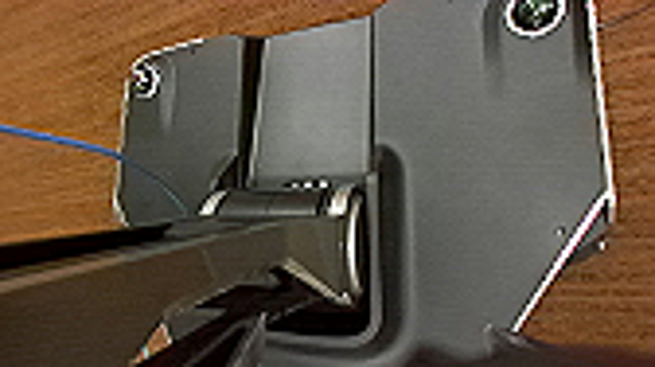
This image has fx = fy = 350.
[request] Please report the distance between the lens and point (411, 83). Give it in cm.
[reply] It's 41.8 cm away.
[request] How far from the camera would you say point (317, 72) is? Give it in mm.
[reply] It's roughly 503 mm from the lens.
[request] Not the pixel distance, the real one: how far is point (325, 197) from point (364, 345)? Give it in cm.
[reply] roughly 16.8 cm
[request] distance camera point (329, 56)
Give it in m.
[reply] Approximately 0.502 m.
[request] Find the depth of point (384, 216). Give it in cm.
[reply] Around 40.0 cm.
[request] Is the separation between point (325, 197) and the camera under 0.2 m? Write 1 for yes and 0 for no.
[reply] 0
